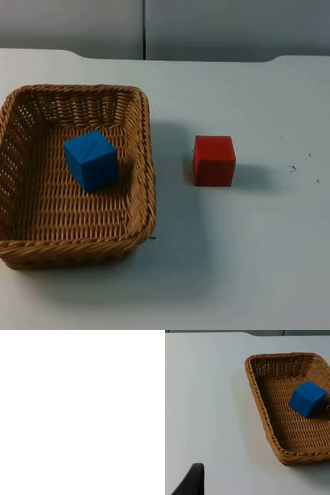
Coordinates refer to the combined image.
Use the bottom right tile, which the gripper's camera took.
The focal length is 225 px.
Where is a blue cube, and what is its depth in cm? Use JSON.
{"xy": [308, 398], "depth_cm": 46.7}
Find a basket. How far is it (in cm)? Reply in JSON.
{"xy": [258, 406], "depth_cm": 45.5}
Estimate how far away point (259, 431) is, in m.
0.49
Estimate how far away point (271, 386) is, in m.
0.57
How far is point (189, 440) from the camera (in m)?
0.47
